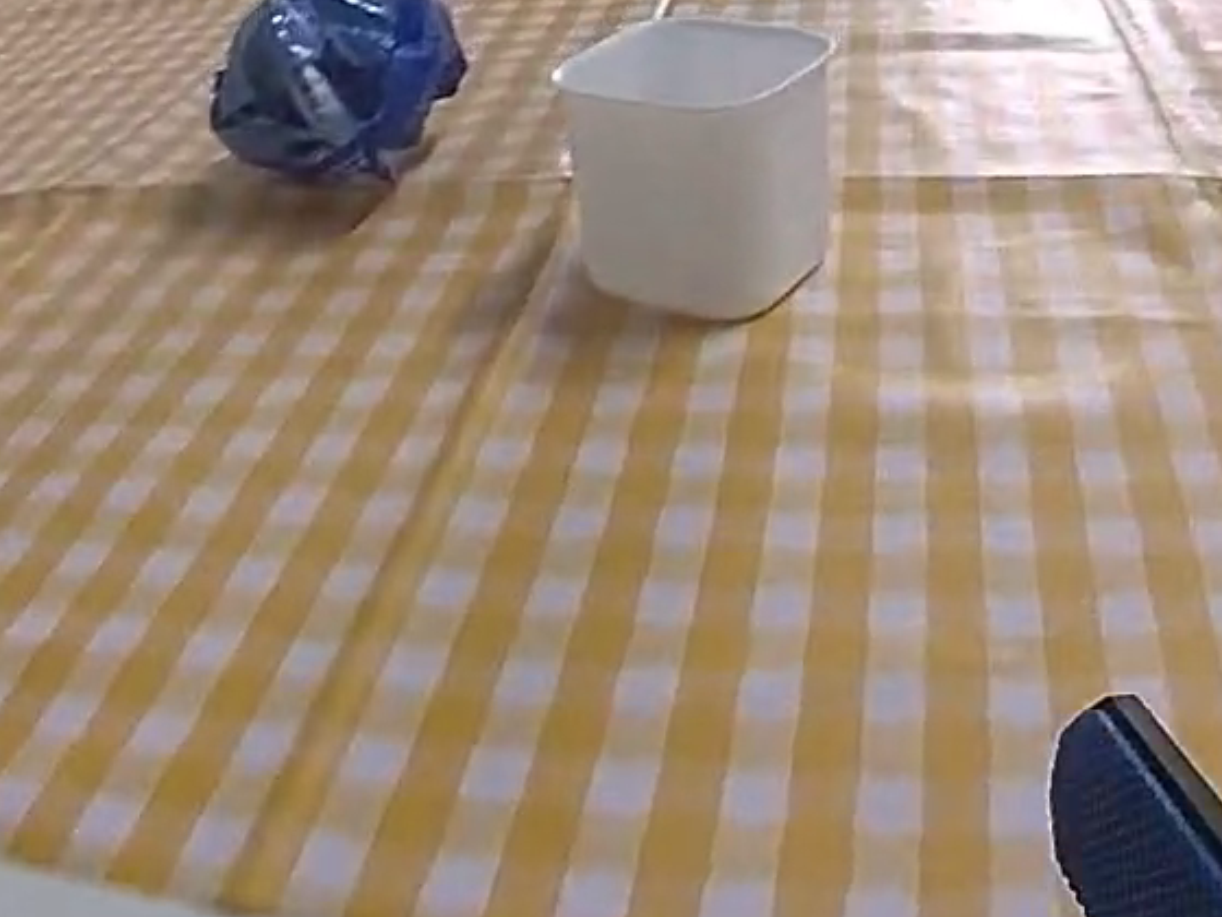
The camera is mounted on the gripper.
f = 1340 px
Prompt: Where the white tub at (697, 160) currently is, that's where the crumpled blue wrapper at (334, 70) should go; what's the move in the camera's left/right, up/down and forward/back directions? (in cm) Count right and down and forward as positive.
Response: (9.6, 4.0, -8.9)

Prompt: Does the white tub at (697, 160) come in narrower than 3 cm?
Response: No

